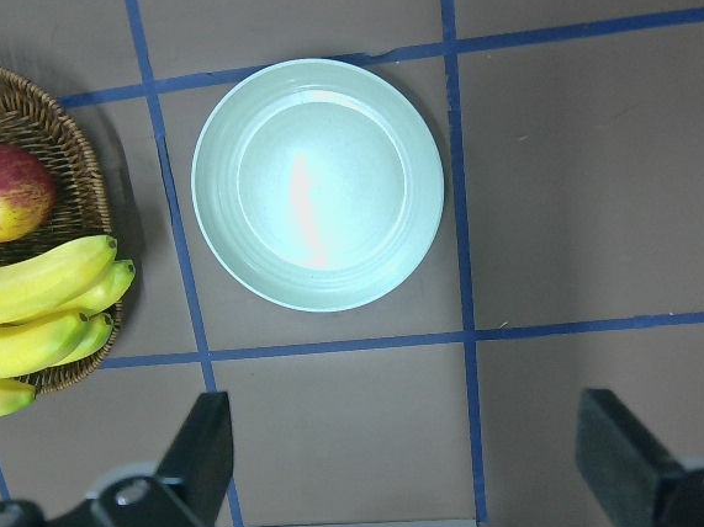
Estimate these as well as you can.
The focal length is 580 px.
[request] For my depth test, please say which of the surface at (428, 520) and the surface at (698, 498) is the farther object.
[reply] surface at (428, 520)
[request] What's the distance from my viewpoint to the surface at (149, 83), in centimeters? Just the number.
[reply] 46.0
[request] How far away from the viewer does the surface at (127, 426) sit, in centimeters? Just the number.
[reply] 55.6
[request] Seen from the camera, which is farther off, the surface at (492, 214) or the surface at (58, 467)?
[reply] surface at (58, 467)
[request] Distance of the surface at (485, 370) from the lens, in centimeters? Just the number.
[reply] 50.3
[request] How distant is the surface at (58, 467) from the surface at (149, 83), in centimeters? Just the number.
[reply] 38.8
